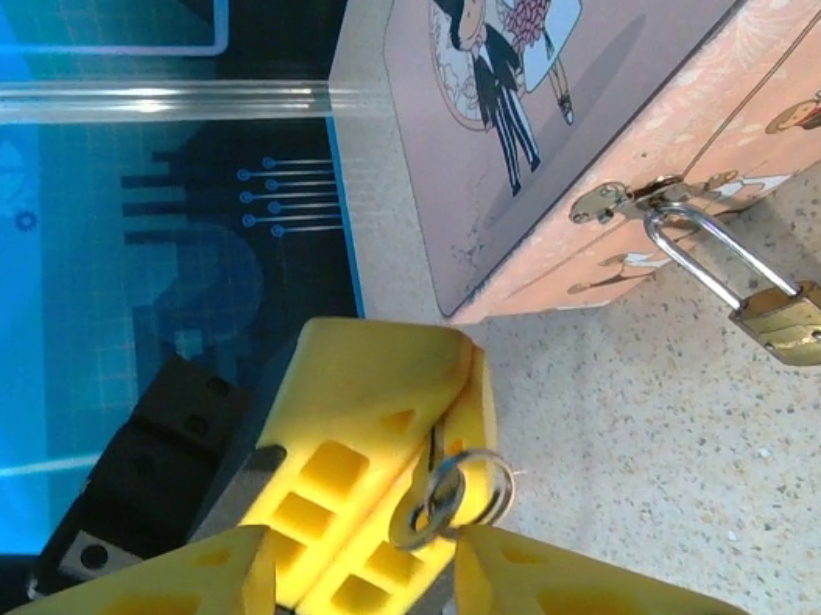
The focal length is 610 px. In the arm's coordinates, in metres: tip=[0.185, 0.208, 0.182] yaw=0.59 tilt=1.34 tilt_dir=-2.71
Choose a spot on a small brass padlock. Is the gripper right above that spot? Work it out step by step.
Small brass padlock: at (798, 321)
Where the gripper would land: right of the picture
Offset right in the picture ≈ -0.065 m
Offset up in the picture ≈ 0.007 m
Picture right, in the arm's axes = (cos(yaw), sin(yaw)) = (cos(0.59), sin(0.59)) = (0.831, 0.556)
Picture up, in the arm's axes = (-sin(yaw), cos(yaw)) = (-0.556, 0.831)
Move = offset right * picture right + offset up * picture up = -0.065 * (0.831, 0.556) + 0.007 * (-0.556, 0.831) = (-0.058, -0.030) m
Goal = tip + move = (0.185, 0.208) + (-0.058, -0.030) = (0.127, 0.178) m
Distance to move = sqrt((-0.058)^2 + (-0.030)^2) = 0.065 m
Lined up (within 0.02 m)? 0.065 >= 0.02, so no
